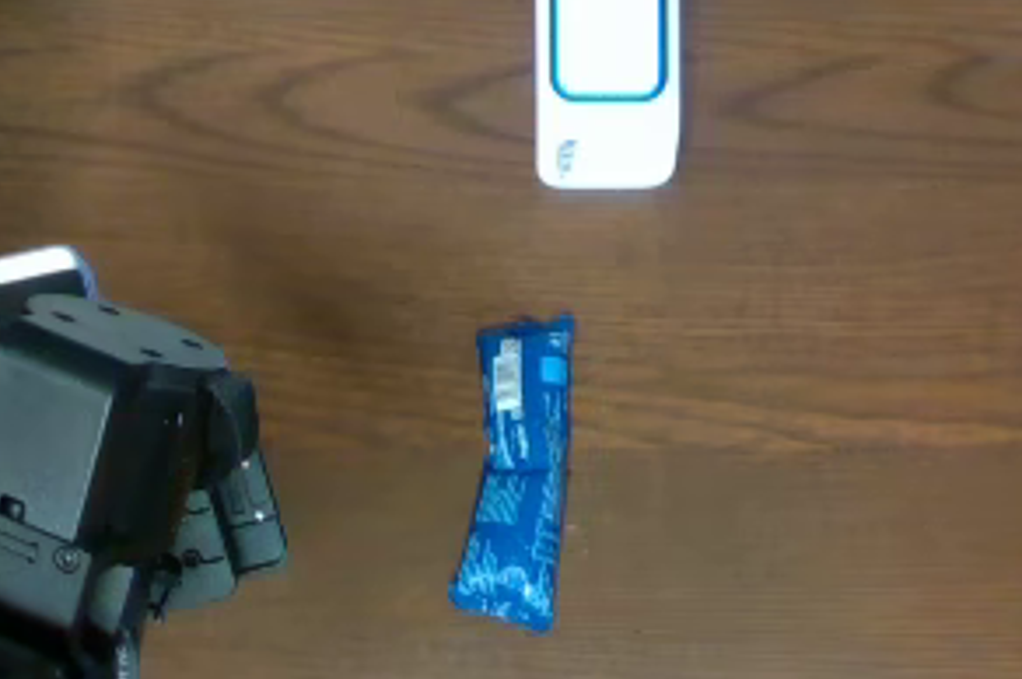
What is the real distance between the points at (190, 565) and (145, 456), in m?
0.13
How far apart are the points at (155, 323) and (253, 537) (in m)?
0.13
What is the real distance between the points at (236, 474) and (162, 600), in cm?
5.2
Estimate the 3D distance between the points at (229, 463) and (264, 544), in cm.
3.3
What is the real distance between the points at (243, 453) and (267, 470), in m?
0.01
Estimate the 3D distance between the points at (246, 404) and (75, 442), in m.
0.16
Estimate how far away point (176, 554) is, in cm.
55.8
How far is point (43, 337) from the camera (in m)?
0.41
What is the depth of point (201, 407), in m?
0.45
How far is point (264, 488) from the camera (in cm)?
57.5
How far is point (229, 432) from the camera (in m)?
0.57
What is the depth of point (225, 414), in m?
0.57
